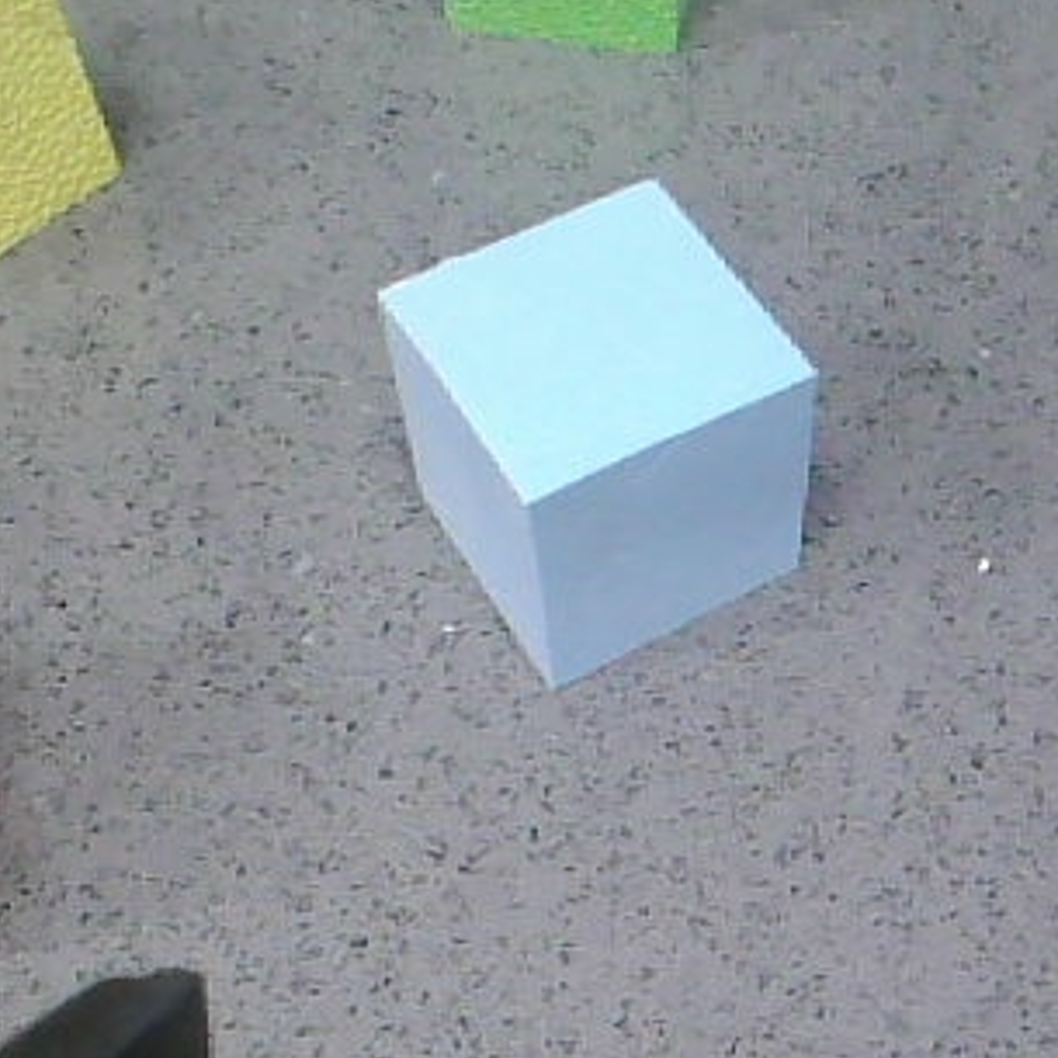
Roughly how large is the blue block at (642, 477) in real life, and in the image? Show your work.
Actual size ≈ 8.2 cm
Edge pixels: (520, 234), (708, 609)
Size in pixels = √((708 - 520)² + (609 - 234)²) = 419 px
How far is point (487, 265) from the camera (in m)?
0.319
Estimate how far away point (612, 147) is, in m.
0.426
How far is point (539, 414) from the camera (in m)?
0.300
